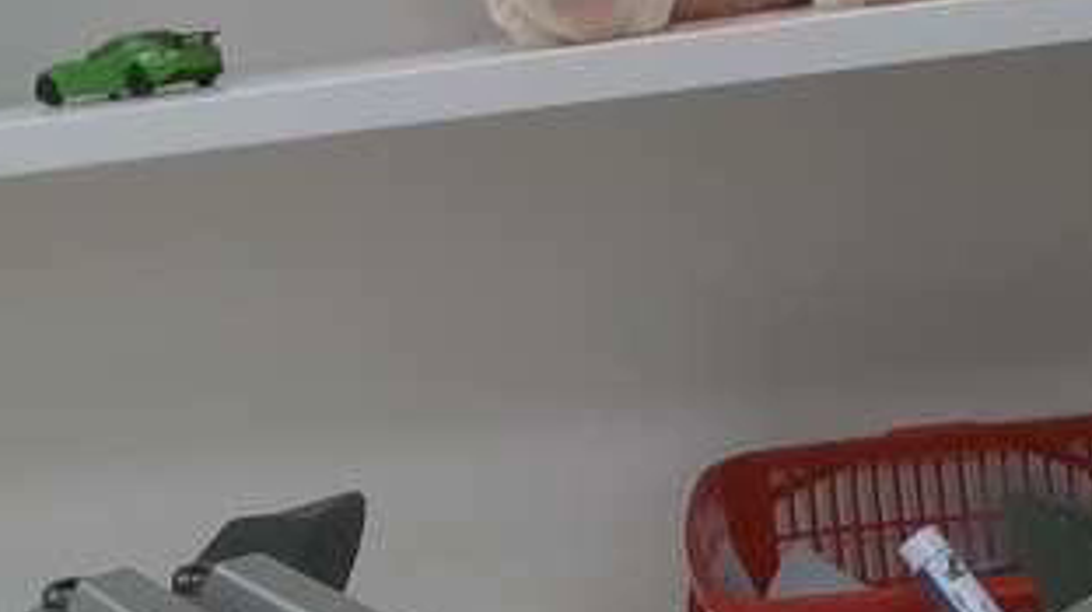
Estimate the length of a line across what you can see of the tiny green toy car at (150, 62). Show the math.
True span ≈ 7.5 cm
Edges: (41, 76), (221, 54)
Span in the image = √((221 - 41)² + (76 - 54)²) = 181 px
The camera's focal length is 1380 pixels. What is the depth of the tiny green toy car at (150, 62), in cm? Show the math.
Distance from the camera = focal length · true span / span in the image = 1380 · 7.5 / 181 = 57.2 cm
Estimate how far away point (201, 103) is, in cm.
46.6
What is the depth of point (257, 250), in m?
0.722
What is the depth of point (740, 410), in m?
0.720
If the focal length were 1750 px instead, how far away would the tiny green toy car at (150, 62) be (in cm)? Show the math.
Distance from the camera = focal length · true span / span in the image = 1750 · 7.5 / 181 = 72.5 cm
